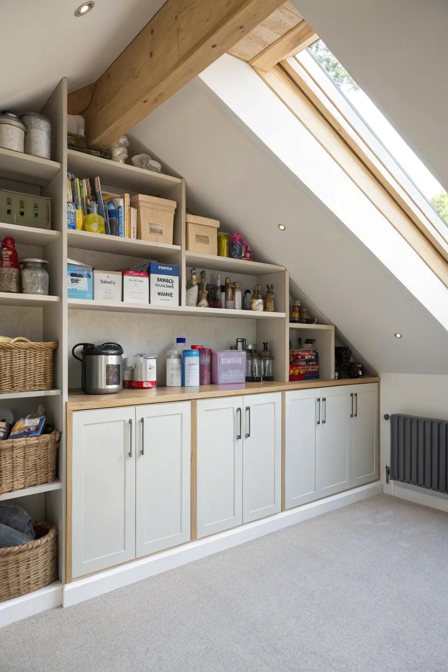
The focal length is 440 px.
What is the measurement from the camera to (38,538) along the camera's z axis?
222cm

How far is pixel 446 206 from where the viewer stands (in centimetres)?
259

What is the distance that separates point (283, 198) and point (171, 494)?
1.87 metres

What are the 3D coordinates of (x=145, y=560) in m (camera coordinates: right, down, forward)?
(-0.43, 1.22, 2.39)

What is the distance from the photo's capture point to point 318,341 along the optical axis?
372 cm

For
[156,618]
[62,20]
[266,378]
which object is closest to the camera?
[62,20]

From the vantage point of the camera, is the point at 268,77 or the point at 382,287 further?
the point at 382,287

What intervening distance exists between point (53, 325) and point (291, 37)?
6.15ft

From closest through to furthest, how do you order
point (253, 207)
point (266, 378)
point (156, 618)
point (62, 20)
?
point (62, 20) → point (156, 618) → point (253, 207) → point (266, 378)

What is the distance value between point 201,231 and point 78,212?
0.82m

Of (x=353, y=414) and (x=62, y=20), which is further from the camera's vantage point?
(x=353, y=414)

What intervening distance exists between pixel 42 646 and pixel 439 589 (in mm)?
1938

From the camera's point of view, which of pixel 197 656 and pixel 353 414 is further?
pixel 353 414

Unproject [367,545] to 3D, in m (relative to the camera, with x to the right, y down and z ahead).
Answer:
(0.91, 1.32, 2.76)

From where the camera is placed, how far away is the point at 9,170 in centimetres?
235

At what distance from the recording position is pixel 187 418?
2.55 meters

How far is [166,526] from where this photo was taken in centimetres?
248

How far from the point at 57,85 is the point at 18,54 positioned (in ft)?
1.94

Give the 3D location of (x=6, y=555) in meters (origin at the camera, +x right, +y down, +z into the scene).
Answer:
(-0.99, 0.99, 1.98)

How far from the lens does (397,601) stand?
217 cm

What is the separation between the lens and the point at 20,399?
98.0 inches

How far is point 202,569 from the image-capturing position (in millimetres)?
2467

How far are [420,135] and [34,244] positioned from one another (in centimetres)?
207
